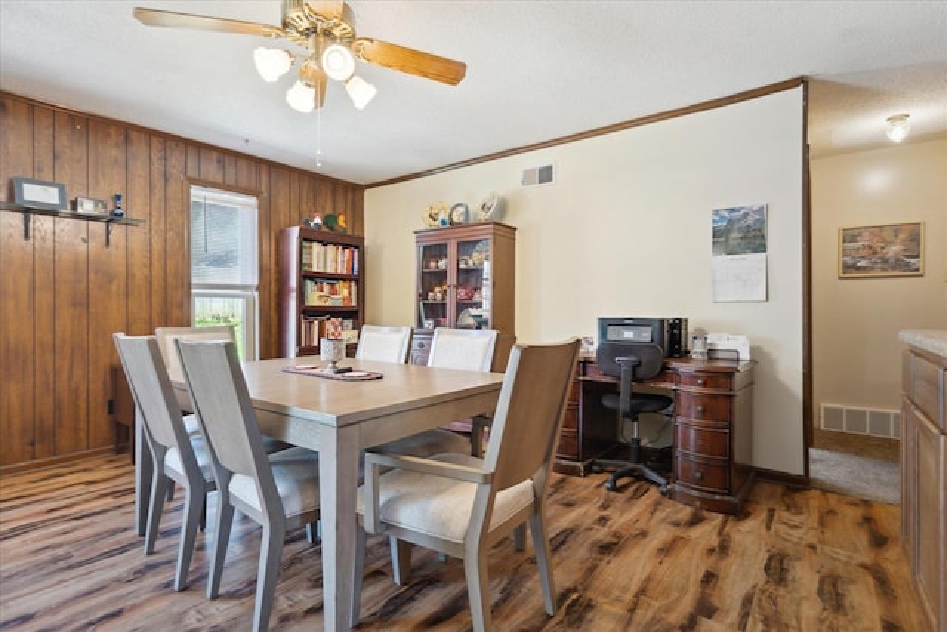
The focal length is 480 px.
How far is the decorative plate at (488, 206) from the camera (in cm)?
409.0
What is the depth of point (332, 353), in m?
2.230
